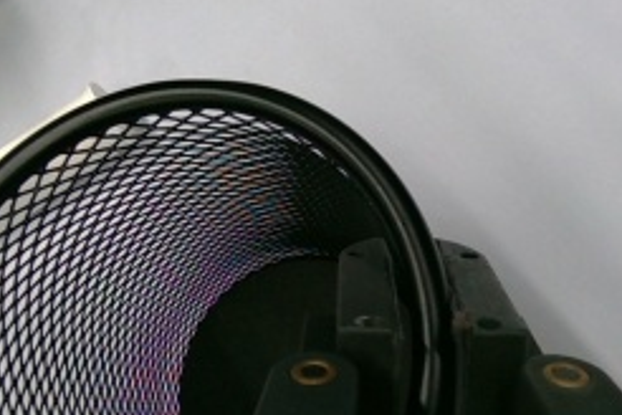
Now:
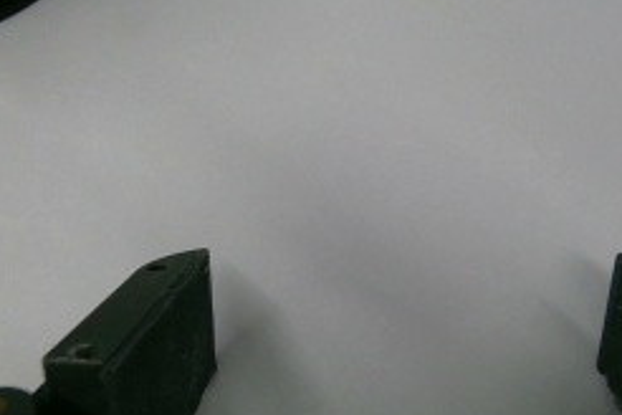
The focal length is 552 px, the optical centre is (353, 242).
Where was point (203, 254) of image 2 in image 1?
on the gripper
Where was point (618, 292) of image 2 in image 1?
on the gripper
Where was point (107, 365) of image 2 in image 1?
on the gripper
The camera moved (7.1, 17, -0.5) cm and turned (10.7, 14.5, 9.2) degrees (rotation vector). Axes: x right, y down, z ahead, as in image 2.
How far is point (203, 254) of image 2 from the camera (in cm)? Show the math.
In image 1: it moves with the camera, so can't triangulate
Depth by eye: about 8.8 cm
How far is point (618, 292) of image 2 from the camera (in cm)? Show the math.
In image 1: it moves with the camera, so can't triangulate
Depth by eye: about 8.5 cm
